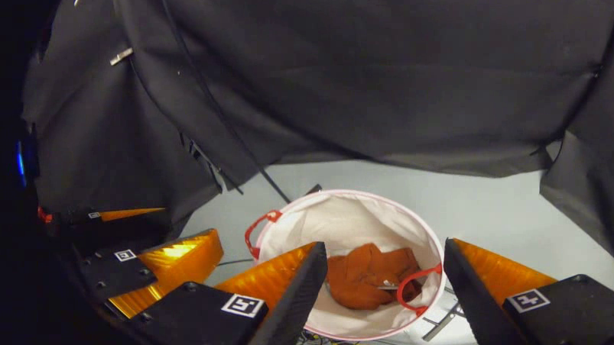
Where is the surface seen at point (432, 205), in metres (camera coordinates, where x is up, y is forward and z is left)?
(-0.195, 1.034, -0.574)

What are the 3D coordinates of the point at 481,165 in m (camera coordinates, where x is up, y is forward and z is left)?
(0.016, 0.959, -0.826)

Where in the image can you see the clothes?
(367,275)

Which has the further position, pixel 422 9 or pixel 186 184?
pixel 186 184

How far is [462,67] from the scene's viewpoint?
55.8 centimetres

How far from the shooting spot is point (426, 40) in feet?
1.704

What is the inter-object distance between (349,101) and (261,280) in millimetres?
811

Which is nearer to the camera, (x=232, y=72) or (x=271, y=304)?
(x=271, y=304)

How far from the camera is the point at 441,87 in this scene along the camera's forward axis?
25.85 inches

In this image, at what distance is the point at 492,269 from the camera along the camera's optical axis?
0.296ft

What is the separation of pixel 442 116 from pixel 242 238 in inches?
47.60

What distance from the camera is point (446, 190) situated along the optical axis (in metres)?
1.041

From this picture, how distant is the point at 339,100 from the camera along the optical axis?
834mm

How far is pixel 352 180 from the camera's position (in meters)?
1.231

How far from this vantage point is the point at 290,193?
1304 millimetres

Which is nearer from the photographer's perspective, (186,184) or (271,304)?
(271,304)

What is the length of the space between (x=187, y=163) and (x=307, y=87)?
2.552ft

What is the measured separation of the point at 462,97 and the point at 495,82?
0.133 m
